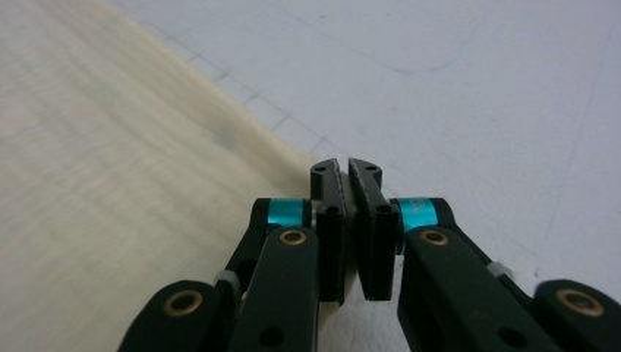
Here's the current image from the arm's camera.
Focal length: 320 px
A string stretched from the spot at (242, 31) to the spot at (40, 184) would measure 11.8 cm.
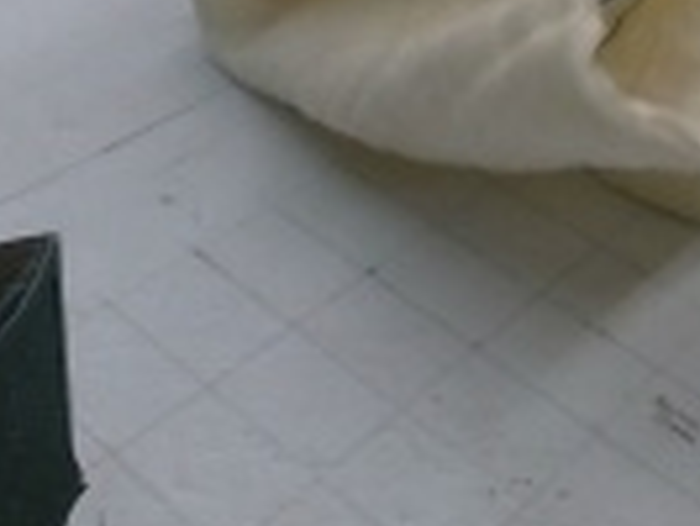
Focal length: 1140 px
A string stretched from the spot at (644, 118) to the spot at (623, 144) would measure 0.6 cm.
